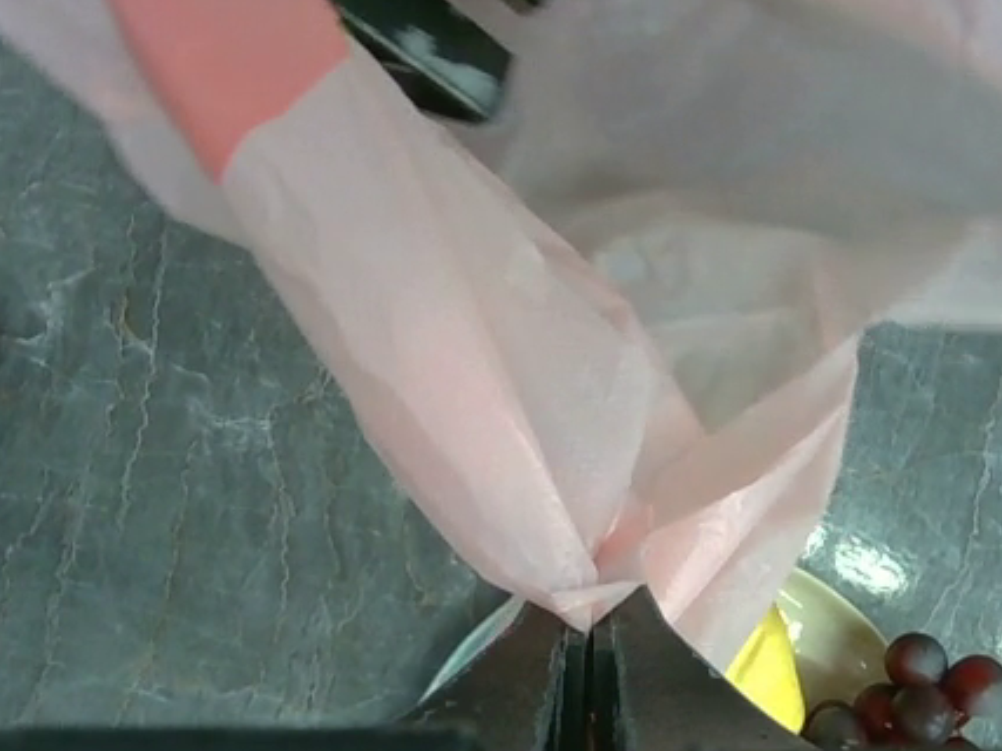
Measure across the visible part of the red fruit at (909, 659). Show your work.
Real size: about 2.0 cm
Edge pixels: (885, 659), (946, 659)
Size in the image = 946 - 885 = 61 px
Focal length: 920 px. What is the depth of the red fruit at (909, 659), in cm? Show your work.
Depth = focal length * real size / size in the image = 920 * 2.0 / 61 = 30.2 cm
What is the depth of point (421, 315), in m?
0.121
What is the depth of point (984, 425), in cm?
37.3
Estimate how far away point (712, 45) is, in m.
0.308
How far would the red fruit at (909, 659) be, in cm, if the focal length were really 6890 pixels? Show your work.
Depth = focal length * real size / size in the image = 6890 * 2.0 / 61 = 225.9 cm
